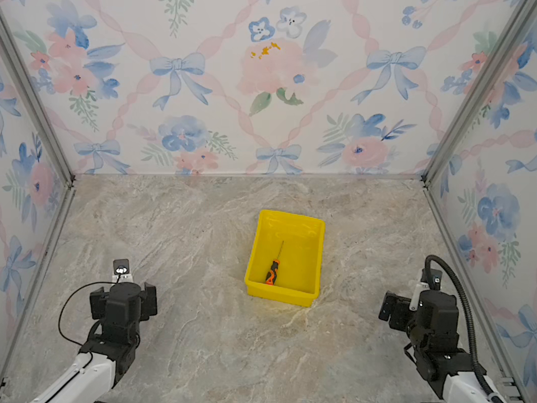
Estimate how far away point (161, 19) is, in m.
0.883
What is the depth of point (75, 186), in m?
1.230
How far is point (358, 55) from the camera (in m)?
0.947
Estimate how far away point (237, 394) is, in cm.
82.1
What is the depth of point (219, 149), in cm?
118.6
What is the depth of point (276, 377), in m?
0.845
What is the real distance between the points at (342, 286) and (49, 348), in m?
0.732
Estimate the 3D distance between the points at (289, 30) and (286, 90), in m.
0.161
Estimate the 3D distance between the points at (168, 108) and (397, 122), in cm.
66.5
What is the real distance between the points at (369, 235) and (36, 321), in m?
0.914
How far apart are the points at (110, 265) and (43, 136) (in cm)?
42.5
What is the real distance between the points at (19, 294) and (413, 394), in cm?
98.2
